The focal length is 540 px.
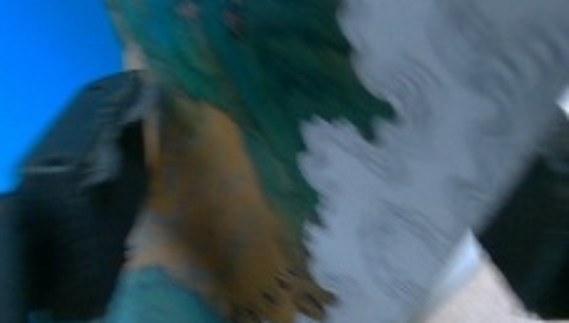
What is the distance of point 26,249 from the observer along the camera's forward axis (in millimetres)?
72

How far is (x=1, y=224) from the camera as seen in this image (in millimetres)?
70

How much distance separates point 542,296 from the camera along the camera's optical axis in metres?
0.076

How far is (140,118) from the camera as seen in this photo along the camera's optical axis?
94mm

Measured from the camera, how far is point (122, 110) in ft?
0.300

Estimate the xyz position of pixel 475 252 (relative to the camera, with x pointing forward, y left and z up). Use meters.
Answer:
(0.140, -0.048, -0.023)

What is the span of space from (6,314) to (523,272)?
6.6cm

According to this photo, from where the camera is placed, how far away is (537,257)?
0.074 m

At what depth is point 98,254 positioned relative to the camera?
0.077 metres

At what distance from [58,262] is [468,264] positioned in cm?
10.0

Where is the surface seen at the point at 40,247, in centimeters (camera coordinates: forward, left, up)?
(7.5, 3.4, -1.2)

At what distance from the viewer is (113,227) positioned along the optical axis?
0.082 m

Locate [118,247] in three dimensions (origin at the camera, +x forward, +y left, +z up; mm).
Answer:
(85, 26, -13)

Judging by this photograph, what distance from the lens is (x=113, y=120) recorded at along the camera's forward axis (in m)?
0.088
